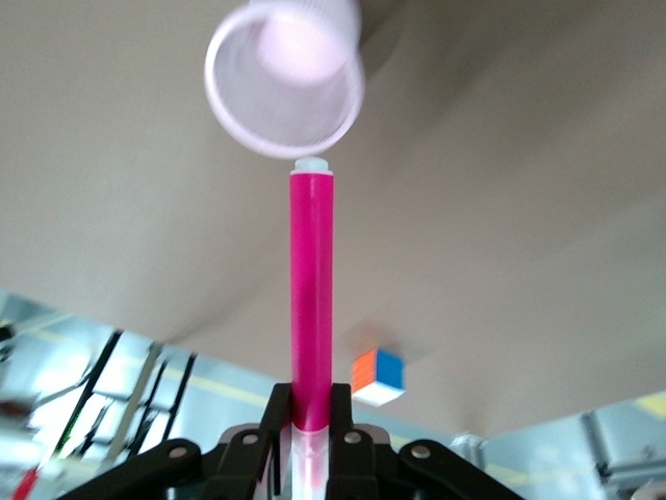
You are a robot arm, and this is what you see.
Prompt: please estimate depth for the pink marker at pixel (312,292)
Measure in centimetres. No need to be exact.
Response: 13 cm.

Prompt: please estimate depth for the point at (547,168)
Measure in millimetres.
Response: 367 mm.

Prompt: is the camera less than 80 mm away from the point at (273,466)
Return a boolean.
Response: False

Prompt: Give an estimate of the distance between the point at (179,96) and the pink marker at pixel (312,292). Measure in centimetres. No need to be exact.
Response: 28 cm.

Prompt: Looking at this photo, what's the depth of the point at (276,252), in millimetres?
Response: 481 mm.

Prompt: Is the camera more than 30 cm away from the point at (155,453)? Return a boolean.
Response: False

